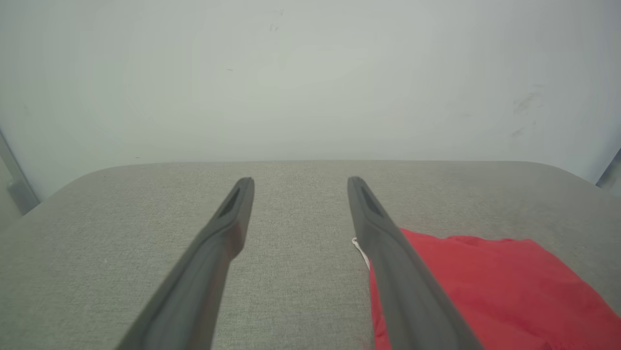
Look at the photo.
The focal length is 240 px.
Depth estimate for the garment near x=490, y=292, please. Around 19.9 centimetres.
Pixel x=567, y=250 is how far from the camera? Around 29.7 centimetres.
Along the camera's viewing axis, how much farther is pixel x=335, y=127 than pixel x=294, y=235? Around 35.2 centimetres.
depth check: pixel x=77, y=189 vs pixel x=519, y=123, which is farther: Pixel x=519, y=123.
